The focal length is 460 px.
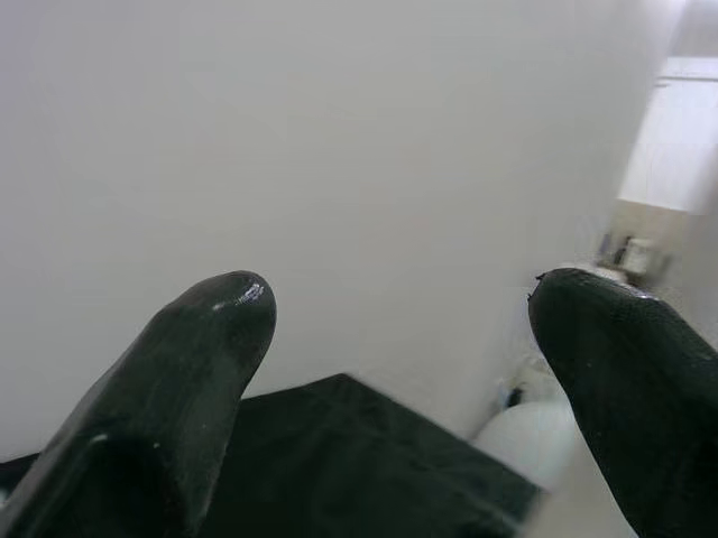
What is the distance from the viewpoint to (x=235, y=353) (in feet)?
0.260

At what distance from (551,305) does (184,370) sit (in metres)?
0.070

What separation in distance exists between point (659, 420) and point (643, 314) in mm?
16

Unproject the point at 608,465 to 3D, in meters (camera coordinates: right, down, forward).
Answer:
(0.041, 0.033, 0.076)

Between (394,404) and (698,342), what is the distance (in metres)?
0.771

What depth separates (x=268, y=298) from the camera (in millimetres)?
95

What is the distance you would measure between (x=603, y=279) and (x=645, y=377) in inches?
0.93

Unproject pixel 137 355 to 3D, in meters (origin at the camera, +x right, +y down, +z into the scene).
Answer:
(-0.033, 0.012, 0.066)

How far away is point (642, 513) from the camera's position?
6.8cm

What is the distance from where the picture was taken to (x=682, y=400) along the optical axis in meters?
0.061

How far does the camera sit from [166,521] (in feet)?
0.199

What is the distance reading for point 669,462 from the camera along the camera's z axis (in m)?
0.063

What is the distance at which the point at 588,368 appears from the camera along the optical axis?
81 mm

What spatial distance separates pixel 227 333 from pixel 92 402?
0.89 inches

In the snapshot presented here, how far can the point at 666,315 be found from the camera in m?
0.071

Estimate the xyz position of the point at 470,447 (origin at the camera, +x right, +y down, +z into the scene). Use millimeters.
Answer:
(165, 277, 709)

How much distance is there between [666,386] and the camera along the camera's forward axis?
63 millimetres
